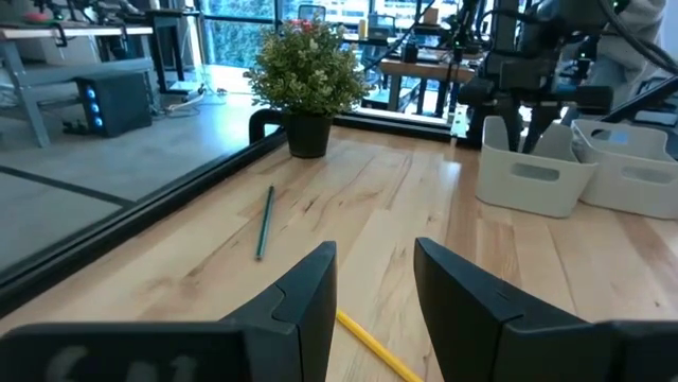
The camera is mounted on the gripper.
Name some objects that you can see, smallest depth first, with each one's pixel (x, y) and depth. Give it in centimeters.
yellow pencil: [367, 339], 27.1 cm
white plastic bin: [636, 173], 45.1 cm
wooden workbench: [372, 194], 49.3 cm
potted plant: [302, 71], 50.7 cm
white desk: [27, 85], 278.9 cm
black computer tower: [116, 103], 323.8 cm

